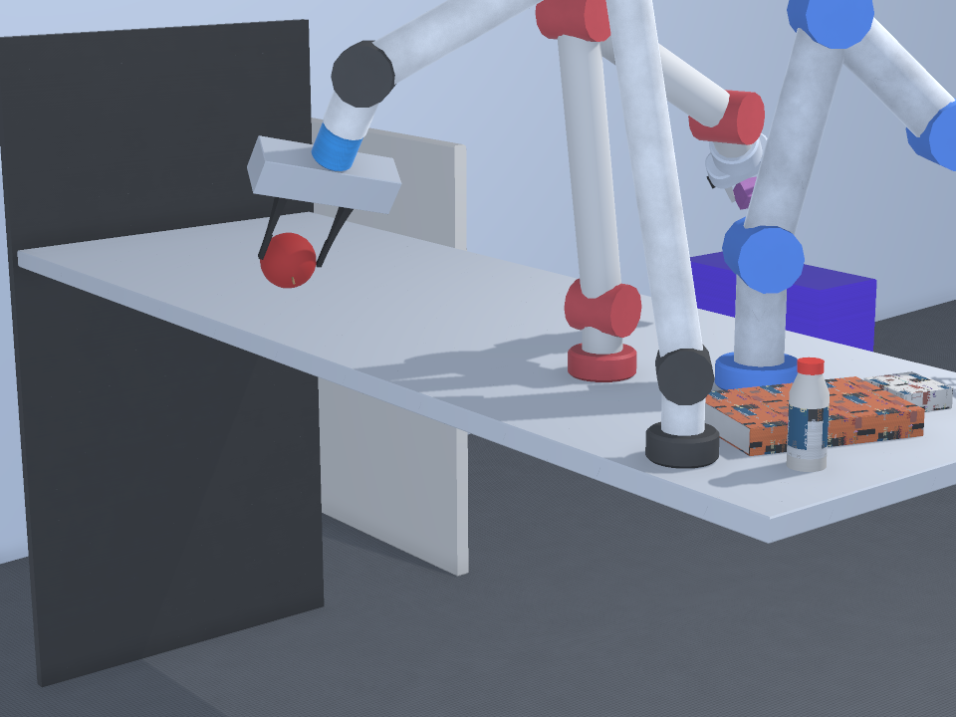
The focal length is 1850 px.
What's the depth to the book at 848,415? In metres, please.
2.19m

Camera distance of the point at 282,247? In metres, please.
2.09m

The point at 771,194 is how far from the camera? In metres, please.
2.35m

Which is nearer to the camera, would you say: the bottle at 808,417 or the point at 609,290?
the bottle at 808,417

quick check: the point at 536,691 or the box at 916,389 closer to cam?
the box at 916,389

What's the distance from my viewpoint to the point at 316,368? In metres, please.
2.60m

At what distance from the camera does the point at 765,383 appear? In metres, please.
2.38m

